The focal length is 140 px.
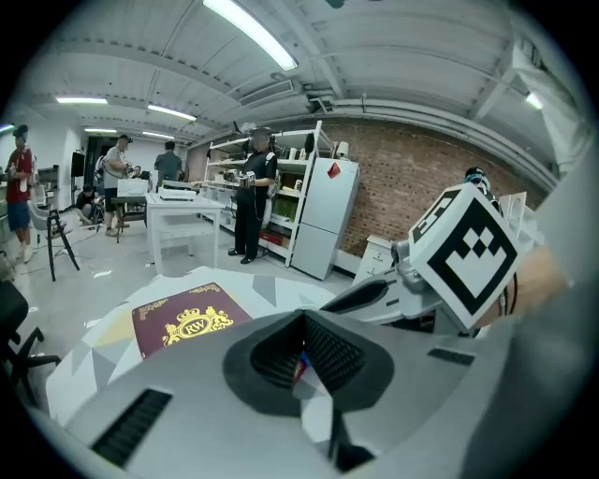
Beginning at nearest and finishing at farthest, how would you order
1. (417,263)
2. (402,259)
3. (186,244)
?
(417,263), (402,259), (186,244)

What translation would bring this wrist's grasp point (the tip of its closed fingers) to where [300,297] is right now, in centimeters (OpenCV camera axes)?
(-0.5, 9.1, 22.7)

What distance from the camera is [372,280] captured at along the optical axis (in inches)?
6.13

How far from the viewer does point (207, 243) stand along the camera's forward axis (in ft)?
6.62

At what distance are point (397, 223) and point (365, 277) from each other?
0.92 m

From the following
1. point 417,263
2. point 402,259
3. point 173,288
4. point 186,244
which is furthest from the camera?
point 186,244

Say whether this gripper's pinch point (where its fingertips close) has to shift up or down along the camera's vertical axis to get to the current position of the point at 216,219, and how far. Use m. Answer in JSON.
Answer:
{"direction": "up", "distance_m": 0.231}

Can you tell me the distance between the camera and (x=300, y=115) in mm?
2054

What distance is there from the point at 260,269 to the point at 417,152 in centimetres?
270.2

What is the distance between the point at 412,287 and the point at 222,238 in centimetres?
273.1

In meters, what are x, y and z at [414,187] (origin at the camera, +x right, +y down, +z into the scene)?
(1.573, -0.724, 1.561)

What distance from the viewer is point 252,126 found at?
2.11 m

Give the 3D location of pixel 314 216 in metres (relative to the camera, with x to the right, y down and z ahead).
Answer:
(0.190, -0.292, 1.719)

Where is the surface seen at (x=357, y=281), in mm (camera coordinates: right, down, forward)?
(721, 508, 1632)

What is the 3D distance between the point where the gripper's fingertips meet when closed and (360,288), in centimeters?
7.7

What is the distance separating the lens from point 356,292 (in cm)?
15.4

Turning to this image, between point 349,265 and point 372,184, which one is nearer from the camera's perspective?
point 372,184

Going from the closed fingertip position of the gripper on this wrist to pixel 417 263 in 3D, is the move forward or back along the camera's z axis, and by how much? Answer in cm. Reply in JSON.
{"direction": "back", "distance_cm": 3.1}

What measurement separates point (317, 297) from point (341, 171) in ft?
4.96

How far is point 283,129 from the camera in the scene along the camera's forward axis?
7.974ft

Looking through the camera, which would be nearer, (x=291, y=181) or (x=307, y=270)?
(x=307, y=270)

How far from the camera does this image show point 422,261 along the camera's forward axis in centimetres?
7.7

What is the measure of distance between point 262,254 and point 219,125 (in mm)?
4372

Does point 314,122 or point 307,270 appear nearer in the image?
point 307,270

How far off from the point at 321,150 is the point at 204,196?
9.632 feet

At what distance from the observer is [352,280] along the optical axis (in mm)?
2052

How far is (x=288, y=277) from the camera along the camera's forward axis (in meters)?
1.76
